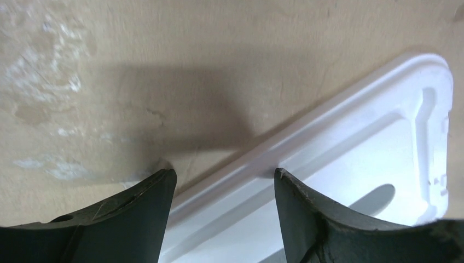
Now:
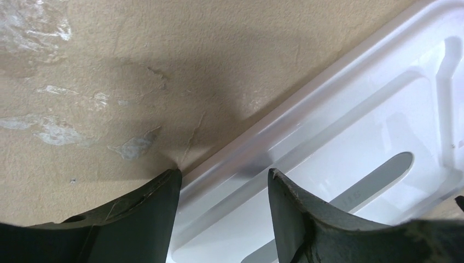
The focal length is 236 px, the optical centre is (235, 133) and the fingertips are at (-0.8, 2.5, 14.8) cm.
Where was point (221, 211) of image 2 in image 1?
[218, 227]
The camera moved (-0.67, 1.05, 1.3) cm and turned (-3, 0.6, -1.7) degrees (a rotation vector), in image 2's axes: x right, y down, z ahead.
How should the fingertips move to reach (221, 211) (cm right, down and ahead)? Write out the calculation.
Same point in image 1: (218, 227)
Lens distortion: small
Without the rotation = (218, 227) rotated by (3, -0.6, 1.7) degrees = (213, 212)
Shift in x = 213 - 221 = -8 px, too small to triangulate
Depth ≈ 16.8 cm
Right of the camera = (x - centre x) · depth / focal length = (221 - 235) · 16.8 / 236 = -1.0 cm
Down from the camera = (y - centre y) · depth / focal length = (211 - 133) · 16.8 / 236 = 5.6 cm
Offset = (right, down, depth) - fingertips = (-1.0, 5.6, 16.8) - (-0.8, 2.5, 14.8) = (-0.2, 3.1, 2.0) cm
If I closed now, would that point be between the fingertips? no
